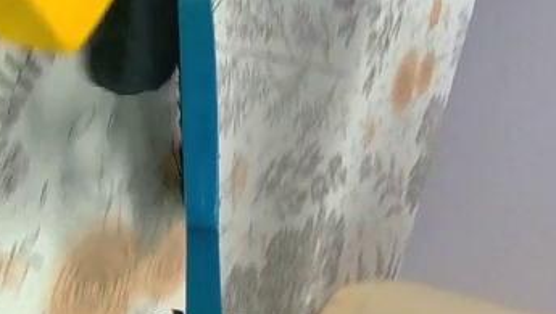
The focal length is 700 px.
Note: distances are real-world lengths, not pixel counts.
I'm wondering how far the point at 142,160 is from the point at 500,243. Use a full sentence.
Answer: Taking depth into account, the point at 500,243 and the point at 142,160 are 431 mm apart.
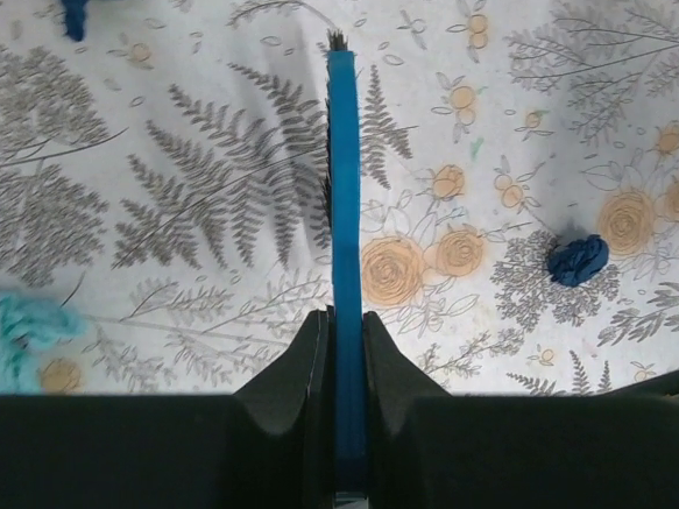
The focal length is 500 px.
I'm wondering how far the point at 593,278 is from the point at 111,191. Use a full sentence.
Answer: Taking depth into account, the point at 111,191 and the point at 593,278 are 270 mm apart.
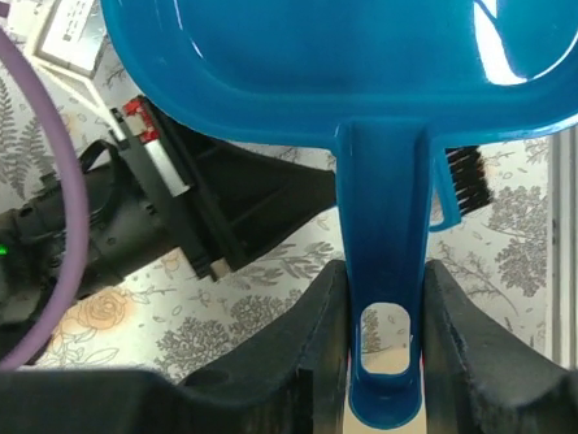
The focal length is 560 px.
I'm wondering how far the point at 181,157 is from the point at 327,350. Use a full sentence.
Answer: Taking depth into account, the point at 327,350 and the point at 181,157 are 206 mm apart.
